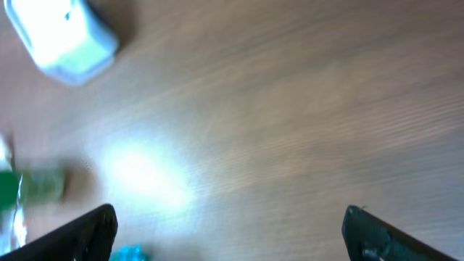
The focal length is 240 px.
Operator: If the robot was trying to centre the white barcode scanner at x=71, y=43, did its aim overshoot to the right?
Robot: Yes
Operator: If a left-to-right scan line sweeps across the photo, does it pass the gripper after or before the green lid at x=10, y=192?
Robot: After
